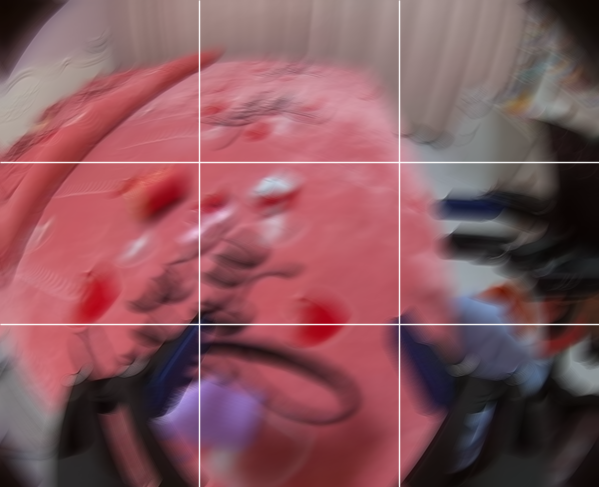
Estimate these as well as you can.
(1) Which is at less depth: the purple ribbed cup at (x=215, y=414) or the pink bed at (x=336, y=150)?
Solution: The purple ribbed cup
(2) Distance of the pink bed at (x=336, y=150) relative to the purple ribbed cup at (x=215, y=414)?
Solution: Roughly 43.9 cm
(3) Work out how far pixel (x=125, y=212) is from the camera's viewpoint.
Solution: Roughly 30.0 cm
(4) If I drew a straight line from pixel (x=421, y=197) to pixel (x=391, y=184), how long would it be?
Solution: Roughly 6.6 cm
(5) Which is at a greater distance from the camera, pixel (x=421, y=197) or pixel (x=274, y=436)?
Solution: Pixel (x=421, y=197)
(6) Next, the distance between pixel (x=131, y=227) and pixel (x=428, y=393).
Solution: Roughly 38.6 cm
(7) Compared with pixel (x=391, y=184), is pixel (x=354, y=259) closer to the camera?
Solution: Yep
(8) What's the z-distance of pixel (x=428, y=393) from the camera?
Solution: Roughly 6.7 cm
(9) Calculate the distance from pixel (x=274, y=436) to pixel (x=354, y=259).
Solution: Roughly 21.2 cm
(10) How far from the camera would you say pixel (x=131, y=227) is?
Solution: Roughly 28.4 cm
